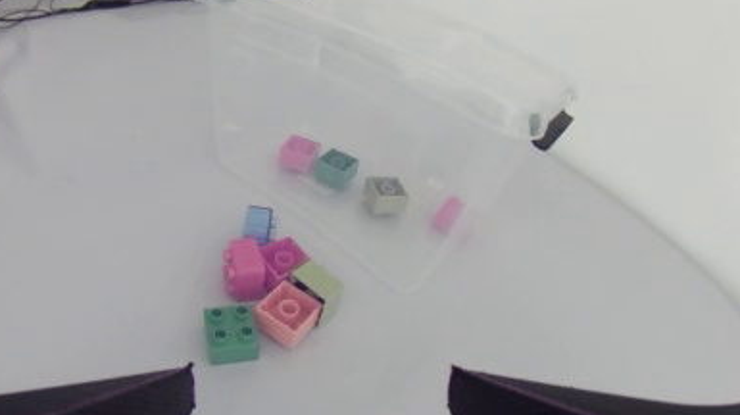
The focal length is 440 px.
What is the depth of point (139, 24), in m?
0.69
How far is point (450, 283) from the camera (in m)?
0.36
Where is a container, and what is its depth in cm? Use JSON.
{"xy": [350, 70], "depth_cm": 24.1}
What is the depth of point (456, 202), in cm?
25.8
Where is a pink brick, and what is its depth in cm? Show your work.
Position in the image: (287, 314)
Opposite edges: (267, 336), (304, 294)
Size in the image = sqrt((304 - 267)^2 + (336 - 294)^2) = 56 px
Real size: about 3.8 cm
Distance = focal length * real size / size in the image = 440 * 3.8 / 56 = 29.9 cm
